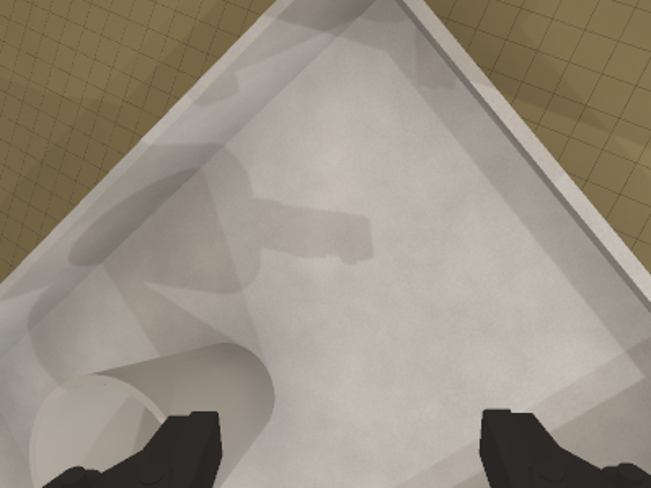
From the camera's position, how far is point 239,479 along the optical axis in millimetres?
256

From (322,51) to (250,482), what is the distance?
202mm

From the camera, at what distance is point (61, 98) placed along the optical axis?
28.0cm

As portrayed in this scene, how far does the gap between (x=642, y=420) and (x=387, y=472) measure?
10.3 cm

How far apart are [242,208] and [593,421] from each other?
0.170m

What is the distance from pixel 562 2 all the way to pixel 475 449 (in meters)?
0.179

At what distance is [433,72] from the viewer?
20.7 cm

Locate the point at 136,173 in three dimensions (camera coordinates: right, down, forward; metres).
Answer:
(-0.078, -0.029, 0.217)

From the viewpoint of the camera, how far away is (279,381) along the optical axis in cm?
24.4

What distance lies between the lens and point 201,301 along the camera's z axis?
0.255 meters

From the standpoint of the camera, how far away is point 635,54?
0.184 m

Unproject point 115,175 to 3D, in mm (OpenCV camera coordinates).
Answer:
(-84, -28, 212)

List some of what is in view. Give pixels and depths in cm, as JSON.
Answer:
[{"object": "cup", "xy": [167, 389], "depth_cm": 18.2}, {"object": "tray", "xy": [353, 289], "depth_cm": 22.7}]

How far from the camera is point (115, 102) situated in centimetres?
26.8

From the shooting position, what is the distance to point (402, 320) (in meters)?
0.221
